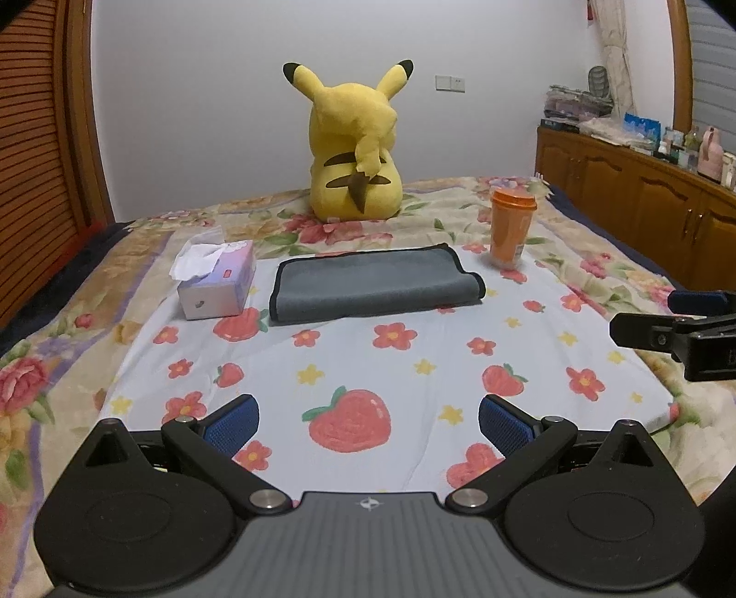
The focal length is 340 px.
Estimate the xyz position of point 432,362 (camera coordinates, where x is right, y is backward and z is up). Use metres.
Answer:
(0.069, -0.386, -0.049)

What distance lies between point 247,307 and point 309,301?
0.11 meters

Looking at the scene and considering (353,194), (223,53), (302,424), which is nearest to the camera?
(302,424)

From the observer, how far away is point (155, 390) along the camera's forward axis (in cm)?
33.7

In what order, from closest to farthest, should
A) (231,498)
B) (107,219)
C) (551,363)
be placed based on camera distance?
(231,498), (551,363), (107,219)

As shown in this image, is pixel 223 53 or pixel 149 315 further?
pixel 223 53

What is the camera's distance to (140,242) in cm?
72.8

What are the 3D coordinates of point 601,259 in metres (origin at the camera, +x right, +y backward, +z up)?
(0.547, -0.673, 0.142)

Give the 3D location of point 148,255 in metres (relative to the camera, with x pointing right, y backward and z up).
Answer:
(-0.529, -0.676, 0.150)

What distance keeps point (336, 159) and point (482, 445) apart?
28.40 inches

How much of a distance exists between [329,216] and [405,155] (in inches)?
45.72

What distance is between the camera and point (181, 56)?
115.8 centimetres

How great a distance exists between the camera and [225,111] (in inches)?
55.34

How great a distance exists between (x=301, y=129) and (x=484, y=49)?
3.718 ft

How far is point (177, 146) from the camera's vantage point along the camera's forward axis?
1.45 meters

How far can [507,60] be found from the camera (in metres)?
1.44

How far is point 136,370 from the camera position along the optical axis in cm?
36.1

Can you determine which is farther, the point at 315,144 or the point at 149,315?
the point at 315,144

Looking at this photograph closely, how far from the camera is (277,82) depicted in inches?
54.32

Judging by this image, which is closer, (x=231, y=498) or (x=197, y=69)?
(x=231, y=498)

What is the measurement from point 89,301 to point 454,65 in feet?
6.34

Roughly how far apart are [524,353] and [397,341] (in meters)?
0.16

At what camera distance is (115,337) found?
1.448ft
